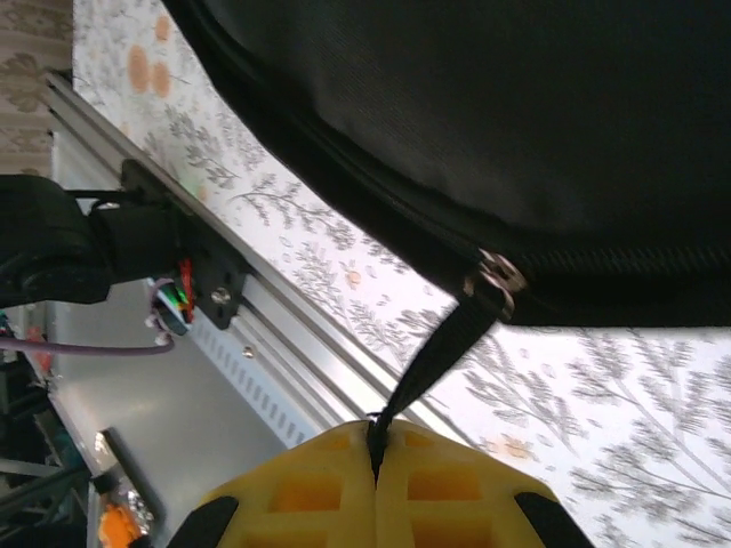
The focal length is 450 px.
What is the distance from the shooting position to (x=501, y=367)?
224 mm

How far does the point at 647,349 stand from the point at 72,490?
3.766 m

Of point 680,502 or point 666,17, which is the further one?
point 680,502

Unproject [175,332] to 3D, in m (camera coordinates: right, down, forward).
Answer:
(-0.192, 0.059, 0.441)

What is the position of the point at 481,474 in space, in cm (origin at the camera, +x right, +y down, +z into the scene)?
(1.7, 3.1, 6.8)

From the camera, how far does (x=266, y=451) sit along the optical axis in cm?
38.1

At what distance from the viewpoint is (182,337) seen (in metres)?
0.437

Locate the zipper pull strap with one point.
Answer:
(440,348)

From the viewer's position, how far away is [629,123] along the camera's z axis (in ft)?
0.523

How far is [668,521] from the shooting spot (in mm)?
188

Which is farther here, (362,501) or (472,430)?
(472,430)

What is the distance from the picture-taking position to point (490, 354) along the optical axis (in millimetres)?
227

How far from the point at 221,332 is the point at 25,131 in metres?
0.404

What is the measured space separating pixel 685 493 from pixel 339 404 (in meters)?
0.195

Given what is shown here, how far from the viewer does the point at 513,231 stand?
19.7 centimetres

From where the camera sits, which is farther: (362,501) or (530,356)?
(530,356)

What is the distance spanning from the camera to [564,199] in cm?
18.1

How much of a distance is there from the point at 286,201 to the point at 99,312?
1.347 ft
